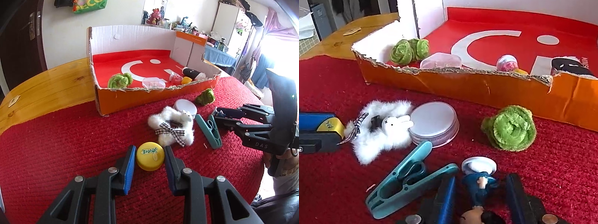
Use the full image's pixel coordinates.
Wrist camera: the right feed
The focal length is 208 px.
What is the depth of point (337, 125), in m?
0.151
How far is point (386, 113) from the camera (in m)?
0.155
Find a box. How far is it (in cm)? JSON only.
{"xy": [582, 102], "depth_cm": 12.3}
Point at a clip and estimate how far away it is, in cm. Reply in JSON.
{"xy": [404, 182], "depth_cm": 11.4}
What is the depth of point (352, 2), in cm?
172.9
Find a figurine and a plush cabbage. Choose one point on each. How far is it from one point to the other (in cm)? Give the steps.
Figurine: pixel (479, 205), depth ≈ 10.3 cm
Plush cabbage: pixel (509, 129), depth ≈ 12.0 cm
Gap across the image ≈ 4.4 cm
Depth gap = 12.0 - 10.3 = 1.7 cm
Straight-line distance = sqrt(gap across the image^2 + depth gap^2) = sqrt(4.4^2 + 1.7^2) = 4.7 cm
